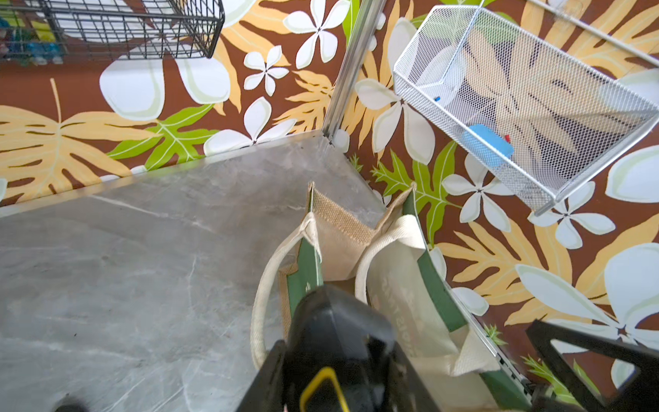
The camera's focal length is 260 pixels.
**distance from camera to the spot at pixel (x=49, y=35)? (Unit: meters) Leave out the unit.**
0.219

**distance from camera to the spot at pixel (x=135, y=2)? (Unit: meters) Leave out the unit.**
0.327

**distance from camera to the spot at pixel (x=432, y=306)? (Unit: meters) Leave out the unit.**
0.270

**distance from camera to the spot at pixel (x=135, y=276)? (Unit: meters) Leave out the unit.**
0.388

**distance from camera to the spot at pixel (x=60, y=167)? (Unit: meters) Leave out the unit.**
0.414

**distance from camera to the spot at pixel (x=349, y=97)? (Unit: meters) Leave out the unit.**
0.668

